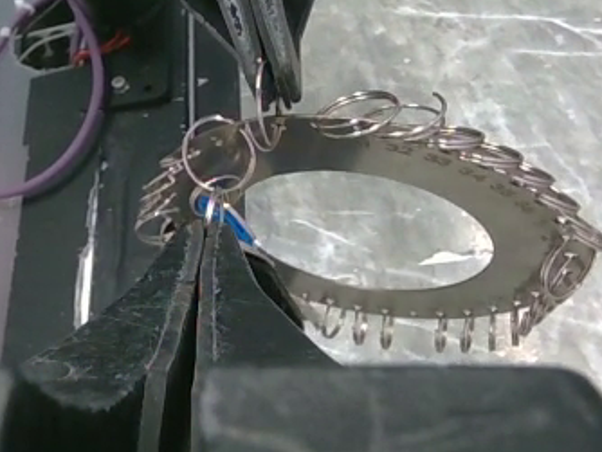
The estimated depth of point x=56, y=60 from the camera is 53.2 centimeters.
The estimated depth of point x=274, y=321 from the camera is 9.3 centimeters.
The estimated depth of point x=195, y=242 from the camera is 12.8 centimeters.
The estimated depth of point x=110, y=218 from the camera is 46.1 centimeters.
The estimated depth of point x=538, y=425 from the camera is 3.4 centimeters.
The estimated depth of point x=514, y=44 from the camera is 47.7 centimeters.
